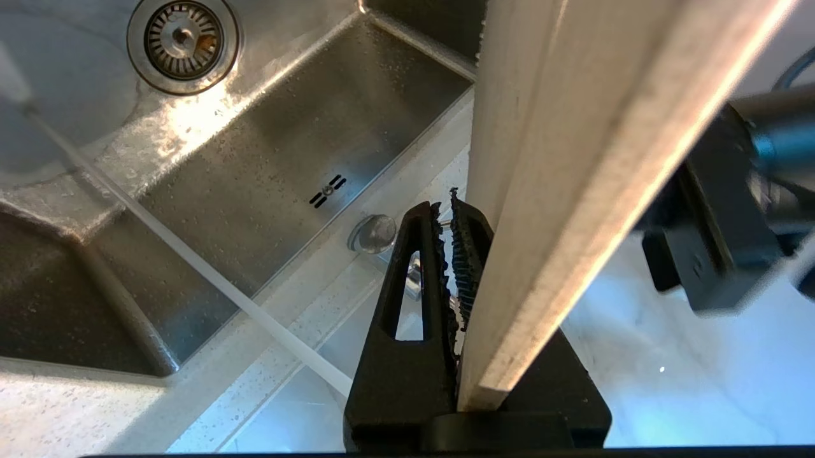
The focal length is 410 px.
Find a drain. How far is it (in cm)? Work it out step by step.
Position in the image: (182, 32)
Edge pixels: (128, 47), (237, 47)
Size in the image = 237 − 128 = 109 px
Actual size ≈ 11.3 cm
Depth = focal length × actual size ÷ size in the image = 410 × 11.3 ÷ 109 = 42.5 cm
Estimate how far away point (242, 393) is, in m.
0.490
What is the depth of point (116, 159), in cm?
44.8
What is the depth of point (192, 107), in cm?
47.8
